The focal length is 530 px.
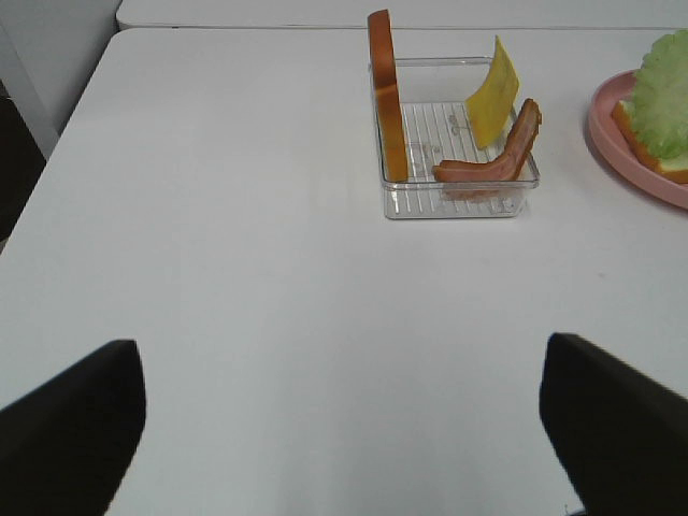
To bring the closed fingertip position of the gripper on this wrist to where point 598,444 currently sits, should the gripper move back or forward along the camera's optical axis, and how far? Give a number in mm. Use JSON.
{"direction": "back", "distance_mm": 21}

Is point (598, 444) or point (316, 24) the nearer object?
point (598, 444)

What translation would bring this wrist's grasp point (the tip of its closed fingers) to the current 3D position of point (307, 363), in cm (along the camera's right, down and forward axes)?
(-2.5, 6.3, 26.6)

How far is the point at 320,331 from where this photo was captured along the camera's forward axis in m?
0.404

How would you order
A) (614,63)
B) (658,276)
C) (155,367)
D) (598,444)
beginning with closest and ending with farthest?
(598,444) → (155,367) → (658,276) → (614,63)

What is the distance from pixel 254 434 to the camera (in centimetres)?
35.2

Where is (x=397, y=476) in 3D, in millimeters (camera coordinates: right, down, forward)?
(35, 152, 336)

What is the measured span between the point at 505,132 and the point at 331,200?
18.7 cm

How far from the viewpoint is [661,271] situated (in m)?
0.446

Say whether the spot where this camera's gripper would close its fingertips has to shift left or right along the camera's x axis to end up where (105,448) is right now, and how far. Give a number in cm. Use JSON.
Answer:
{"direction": "left", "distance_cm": 4.5}

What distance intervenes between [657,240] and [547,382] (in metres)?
0.421

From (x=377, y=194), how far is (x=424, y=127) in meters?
0.113

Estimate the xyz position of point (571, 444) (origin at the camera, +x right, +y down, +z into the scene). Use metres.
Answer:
(0.047, 0.043, 0.109)

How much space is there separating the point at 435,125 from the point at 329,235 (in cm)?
19.3

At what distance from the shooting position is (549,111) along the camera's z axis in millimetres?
588

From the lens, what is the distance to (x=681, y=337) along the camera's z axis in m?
0.406

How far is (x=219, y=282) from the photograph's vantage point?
0.433m

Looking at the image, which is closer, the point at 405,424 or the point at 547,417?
the point at 547,417

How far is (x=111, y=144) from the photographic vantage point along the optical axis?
0.544 m

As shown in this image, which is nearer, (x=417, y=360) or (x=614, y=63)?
(x=417, y=360)

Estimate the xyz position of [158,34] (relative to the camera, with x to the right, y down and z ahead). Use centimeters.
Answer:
(-23.4, -25.5, 68.3)

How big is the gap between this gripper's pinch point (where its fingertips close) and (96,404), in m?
0.050

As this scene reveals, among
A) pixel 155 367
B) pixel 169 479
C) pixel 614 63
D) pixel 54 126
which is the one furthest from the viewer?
pixel 614 63

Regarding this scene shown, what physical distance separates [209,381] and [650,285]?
0.357 meters

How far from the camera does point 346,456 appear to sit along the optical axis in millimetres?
344

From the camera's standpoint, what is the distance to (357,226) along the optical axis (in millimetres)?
476

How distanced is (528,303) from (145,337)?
11.70 inches
